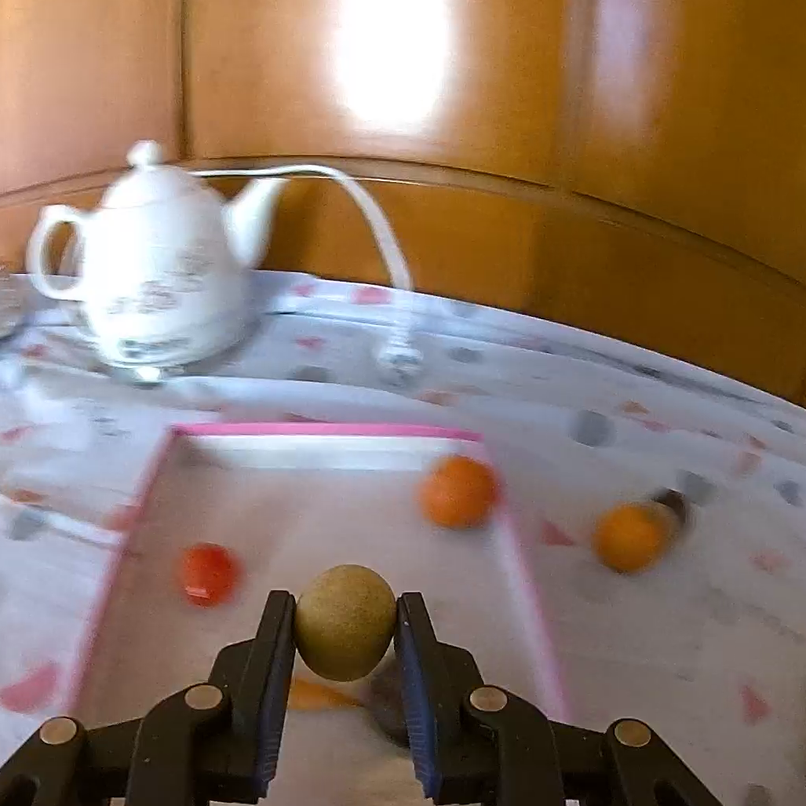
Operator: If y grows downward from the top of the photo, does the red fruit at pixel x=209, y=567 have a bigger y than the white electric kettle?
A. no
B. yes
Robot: B
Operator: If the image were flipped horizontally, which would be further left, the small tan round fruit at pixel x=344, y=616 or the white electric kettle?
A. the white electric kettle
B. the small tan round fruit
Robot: B
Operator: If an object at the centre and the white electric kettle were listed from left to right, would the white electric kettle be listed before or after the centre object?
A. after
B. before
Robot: B
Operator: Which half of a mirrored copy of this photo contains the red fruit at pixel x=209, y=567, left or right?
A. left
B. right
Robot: B
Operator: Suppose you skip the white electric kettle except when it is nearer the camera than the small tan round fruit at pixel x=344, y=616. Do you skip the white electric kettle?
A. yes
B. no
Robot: A
